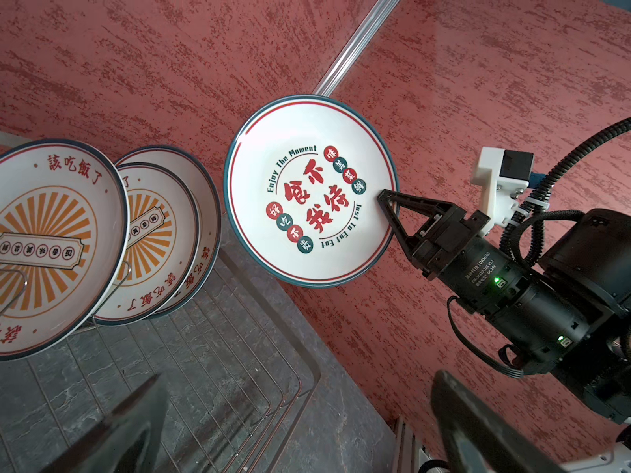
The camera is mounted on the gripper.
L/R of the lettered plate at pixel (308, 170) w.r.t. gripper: right
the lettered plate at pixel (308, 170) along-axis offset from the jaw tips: 24.6 cm
